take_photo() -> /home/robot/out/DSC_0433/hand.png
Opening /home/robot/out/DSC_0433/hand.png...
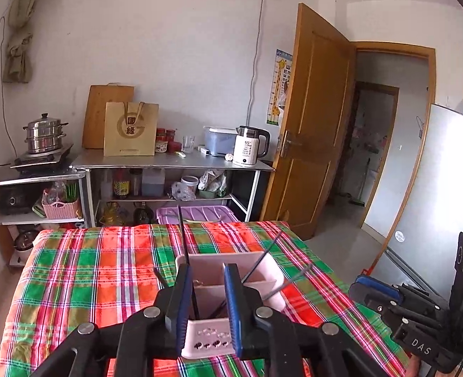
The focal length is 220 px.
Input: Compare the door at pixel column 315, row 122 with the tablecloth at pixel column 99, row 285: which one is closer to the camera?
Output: The tablecloth.
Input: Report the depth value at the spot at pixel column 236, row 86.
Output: 155.5 cm.
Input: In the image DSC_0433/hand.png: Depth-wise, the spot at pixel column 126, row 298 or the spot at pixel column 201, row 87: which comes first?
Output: The spot at pixel column 126, row 298.
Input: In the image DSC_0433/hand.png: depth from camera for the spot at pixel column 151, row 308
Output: 7.3 cm.
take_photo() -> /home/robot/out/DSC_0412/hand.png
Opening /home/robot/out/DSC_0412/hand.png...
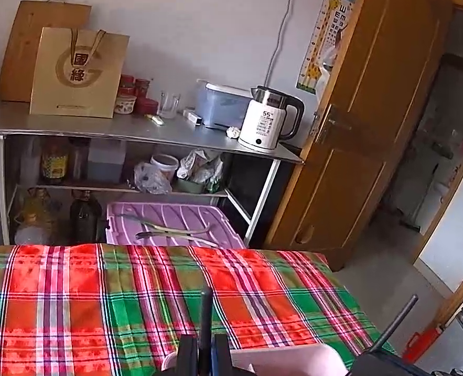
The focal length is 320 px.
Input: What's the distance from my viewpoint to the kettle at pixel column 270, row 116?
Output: 116.2 cm.
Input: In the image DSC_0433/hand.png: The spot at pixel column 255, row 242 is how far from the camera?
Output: 60.2 cm.
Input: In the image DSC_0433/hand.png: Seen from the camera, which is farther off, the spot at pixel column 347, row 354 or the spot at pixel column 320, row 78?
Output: The spot at pixel column 320, row 78.
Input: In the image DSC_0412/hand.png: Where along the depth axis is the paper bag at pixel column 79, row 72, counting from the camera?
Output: 97.9 cm.
